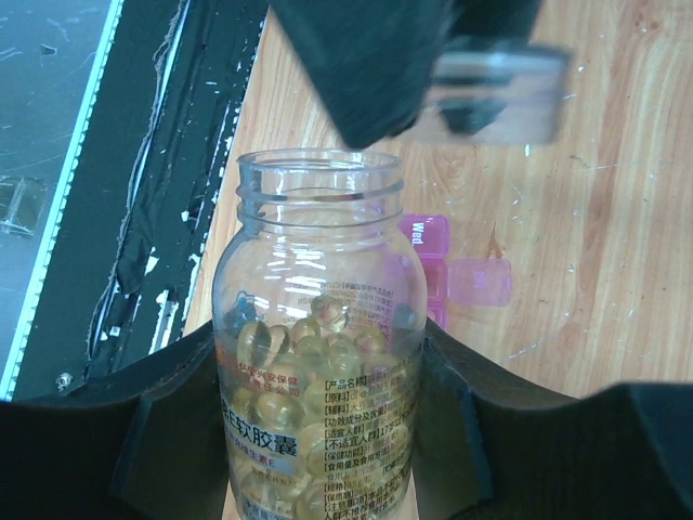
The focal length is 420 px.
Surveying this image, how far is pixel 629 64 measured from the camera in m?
0.292

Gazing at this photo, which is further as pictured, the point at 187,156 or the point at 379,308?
the point at 187,156

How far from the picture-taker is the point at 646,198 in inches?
11.11

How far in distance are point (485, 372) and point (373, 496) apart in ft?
0.125

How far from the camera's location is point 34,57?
337 millimetres

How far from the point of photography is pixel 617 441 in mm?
36

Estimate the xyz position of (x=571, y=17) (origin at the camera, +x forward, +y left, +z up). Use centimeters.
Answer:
(30.0, -16.4, 17.2)

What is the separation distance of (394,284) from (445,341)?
1.16 inches

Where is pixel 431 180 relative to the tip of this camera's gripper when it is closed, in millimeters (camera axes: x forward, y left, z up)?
(149, -69, 74)

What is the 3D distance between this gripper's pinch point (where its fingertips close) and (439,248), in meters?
0.141

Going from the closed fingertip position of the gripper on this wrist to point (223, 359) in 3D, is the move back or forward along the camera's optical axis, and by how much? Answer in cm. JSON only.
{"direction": "back", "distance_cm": 5.6}

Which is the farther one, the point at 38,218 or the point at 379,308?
the point at 38,218

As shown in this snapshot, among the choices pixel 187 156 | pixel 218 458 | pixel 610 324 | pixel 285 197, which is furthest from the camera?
pixel 187 156

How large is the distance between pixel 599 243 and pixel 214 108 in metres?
0.293

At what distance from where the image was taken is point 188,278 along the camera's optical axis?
0.309m

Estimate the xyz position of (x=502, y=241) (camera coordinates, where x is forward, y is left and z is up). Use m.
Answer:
(0.289, -0.110, 0.011)

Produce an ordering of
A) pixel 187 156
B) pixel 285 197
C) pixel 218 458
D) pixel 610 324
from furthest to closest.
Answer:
pixel 187 156 > pixel 610 324 > pixel 218 458 > pixel 285 197

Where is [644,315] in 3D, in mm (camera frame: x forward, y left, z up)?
(275, -199, -39)

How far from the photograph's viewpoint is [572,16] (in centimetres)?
30.0

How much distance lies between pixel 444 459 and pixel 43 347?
0.336m

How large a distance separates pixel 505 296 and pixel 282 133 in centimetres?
19.3

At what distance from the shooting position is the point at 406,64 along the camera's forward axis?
0.053 meters

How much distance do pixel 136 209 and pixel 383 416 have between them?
289 mm

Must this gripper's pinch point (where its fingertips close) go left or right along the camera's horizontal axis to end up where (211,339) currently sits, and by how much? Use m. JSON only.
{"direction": "left", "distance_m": 0.027}

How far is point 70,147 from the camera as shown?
326 mm

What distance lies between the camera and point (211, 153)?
0.317 meters
